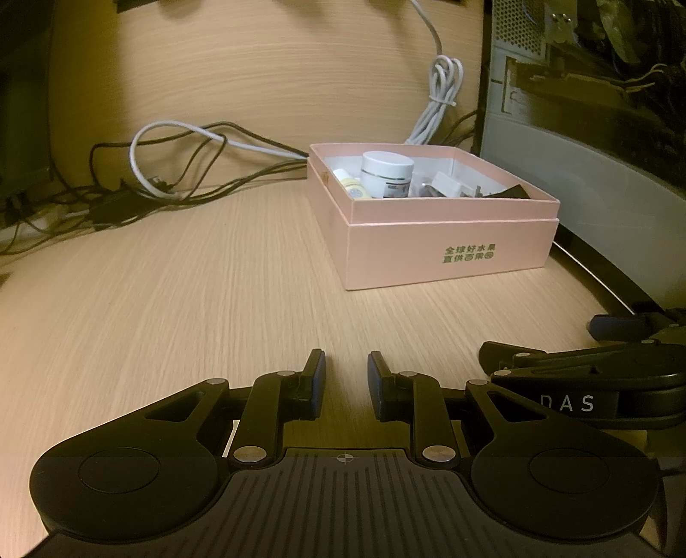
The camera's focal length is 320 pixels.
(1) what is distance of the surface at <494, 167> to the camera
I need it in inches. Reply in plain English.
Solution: Looking through the camera, the surface at <494, 167> is about 12.4 in away.
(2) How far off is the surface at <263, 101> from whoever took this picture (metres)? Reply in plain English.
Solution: The z-distance from the camera to the surface at <263, 101> is 0.370 m.
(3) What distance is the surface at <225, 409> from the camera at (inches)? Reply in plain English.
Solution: The distance between the lens and the surface at <225, 409> is 3.4 in.
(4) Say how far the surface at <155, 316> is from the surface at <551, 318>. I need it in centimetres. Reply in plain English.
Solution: Taking depth into account, the surface at <155, 316> and the surface at <551, 318> are 29.1 cm apart.
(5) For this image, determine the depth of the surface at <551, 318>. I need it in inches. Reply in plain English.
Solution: The range from the camera to the surface at <551, 318> is 8.2 in.
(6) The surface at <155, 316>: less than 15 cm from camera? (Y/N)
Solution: N
